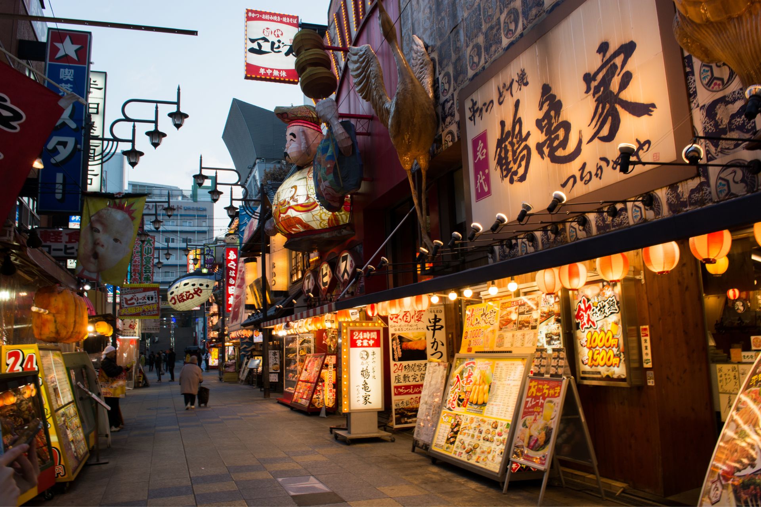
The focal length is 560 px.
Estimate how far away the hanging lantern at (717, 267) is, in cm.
728.5
